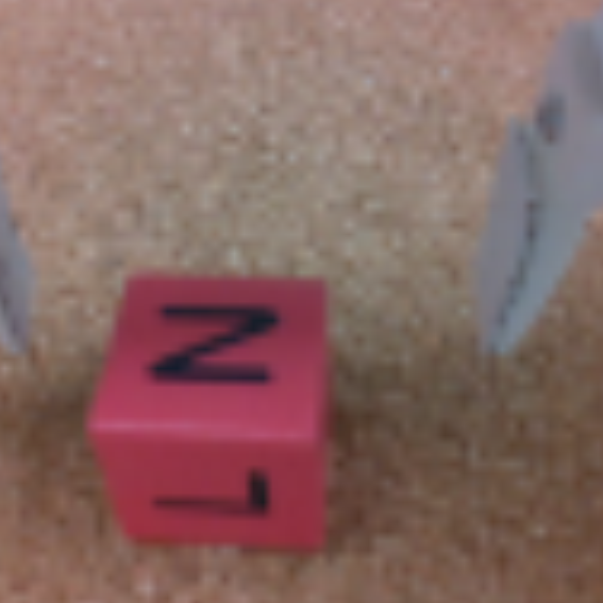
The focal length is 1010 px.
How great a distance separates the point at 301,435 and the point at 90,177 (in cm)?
11.7

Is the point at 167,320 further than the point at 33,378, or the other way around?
the point at 33,378

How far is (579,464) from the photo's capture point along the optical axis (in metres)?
0.180

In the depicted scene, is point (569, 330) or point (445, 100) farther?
point (445, 100)

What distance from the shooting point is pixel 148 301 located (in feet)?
0.516

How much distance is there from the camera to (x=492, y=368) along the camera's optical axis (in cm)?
19.5

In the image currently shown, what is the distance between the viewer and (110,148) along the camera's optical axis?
0.243 m

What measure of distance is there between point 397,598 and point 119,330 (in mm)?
63

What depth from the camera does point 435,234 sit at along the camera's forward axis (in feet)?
0.719

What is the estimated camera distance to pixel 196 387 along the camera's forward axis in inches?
5.75

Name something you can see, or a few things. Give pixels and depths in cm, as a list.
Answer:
- cork tabletop (311, 43): 26.9 cm
- pink block (215, 416): 14.3 cm

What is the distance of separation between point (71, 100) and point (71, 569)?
13.1cm

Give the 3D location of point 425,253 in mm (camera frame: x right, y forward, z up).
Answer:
(27, 215, 10)

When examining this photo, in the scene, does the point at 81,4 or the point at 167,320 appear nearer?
the point at 167,320

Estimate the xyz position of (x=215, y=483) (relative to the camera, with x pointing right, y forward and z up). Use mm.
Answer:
(-13, 152, -28)

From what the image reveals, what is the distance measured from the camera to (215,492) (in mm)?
155

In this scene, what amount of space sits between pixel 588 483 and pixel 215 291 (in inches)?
2.93

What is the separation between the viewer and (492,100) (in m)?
0.250
